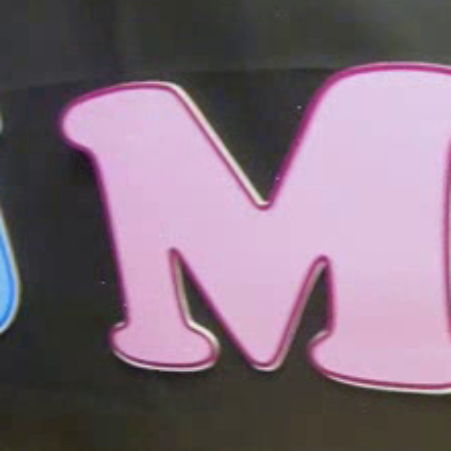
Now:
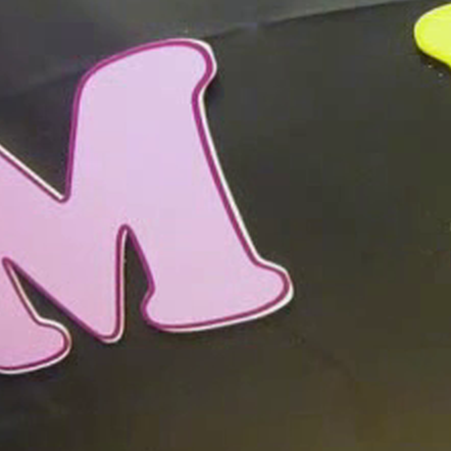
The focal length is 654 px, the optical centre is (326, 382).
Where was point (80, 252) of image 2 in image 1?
[263, 267]
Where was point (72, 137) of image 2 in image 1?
[297, 142]
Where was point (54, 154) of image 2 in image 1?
[267, 151]
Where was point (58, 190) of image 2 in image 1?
[260, 194]
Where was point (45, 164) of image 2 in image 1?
[254, 160]
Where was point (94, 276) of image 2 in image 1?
[270, 297]
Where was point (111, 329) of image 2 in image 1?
[268, 357]
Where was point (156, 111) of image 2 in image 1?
[404, 142]
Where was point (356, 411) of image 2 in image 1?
out of view
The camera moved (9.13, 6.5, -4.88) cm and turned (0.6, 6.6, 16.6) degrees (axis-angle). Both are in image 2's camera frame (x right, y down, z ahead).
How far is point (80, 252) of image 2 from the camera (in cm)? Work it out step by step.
Same point in image 1: (263, 267)
Lens distortion: too large to triangulate
Depth by eye ≈ 59.9 cm
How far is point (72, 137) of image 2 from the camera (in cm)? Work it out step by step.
Same point in image 1: (297, 142)
Lens distortion: too large to triangulate
Depth by eye ≈ 52.7 cm
